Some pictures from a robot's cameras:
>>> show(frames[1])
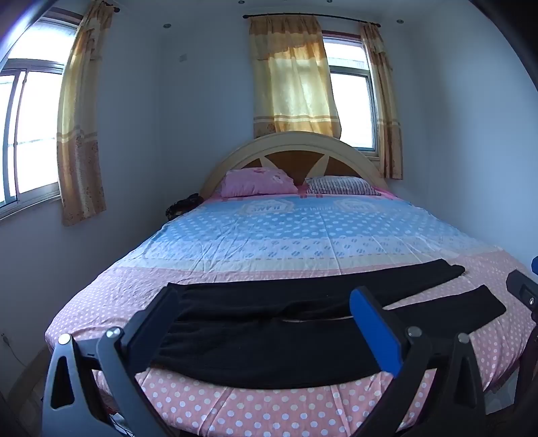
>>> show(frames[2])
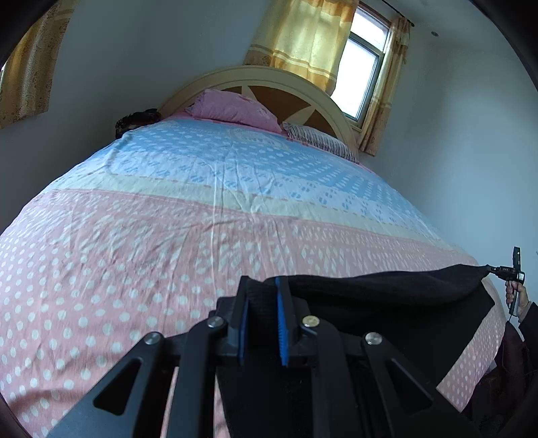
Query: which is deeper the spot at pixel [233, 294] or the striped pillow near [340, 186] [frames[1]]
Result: the striped pillow near [340, 186]
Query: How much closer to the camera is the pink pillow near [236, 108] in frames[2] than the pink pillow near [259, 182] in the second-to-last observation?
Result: 0.43 metres
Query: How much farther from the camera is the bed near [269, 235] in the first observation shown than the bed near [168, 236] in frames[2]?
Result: 0.59 metres
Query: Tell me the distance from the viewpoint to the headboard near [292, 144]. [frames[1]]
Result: 1.83 metres
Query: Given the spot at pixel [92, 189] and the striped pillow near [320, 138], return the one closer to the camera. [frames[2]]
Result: the spot at pixel [92, 189]
